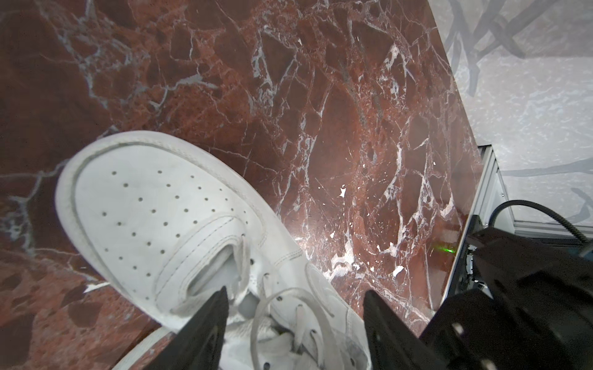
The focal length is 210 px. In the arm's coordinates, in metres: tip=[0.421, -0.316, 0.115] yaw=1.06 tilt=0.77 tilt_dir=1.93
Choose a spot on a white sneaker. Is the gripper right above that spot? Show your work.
White sneaker: pixel (165, 220)
Going straight down, the gripper lands at: (263, 282)
Gap right in the image ≈ -0.050 m
Gap up in the image ≈ 0.035 m
Image right, in the arm's axes = (cos(yaw), sin(yaw)) = (cos(1.06), sin(1.06)) = (0.489, 0.872)
Image up, in the arm's axes = (-sin(yaw), cos(yaw)) = (-0.872, 0.489)
Move = gap right × image right + gap up × image up = -0.050 × (0.489, 0.872) + 0.035 × (-0.872, 0.489) = (-0.055, -0.026) m
New position = tip + move = (0.421, -0.316) + (-0.055, -0.026) = (0.366, -0.342) m
Length of the move = √((-0.055)² + (-0.026)²) = 0.061 m
Lined up (within 0.02 m)? 0.061 ≥ 0.02, so no
